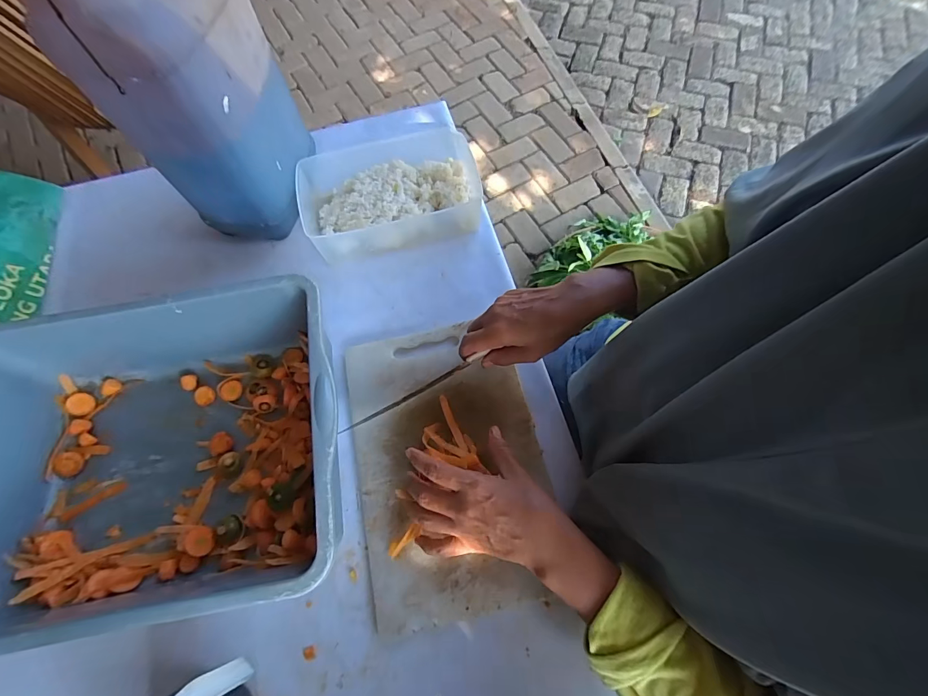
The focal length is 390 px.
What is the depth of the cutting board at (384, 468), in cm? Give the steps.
Edges: (431, 330), (466, 619)
True size ≈ 30.5 cm
Size in the image = √((466 − 431)² + (619 − 330)²) = 291 px
Distance from the camera = focal length × true size / size in the image = 390 × 30.5 / 291 = 40.9 cm
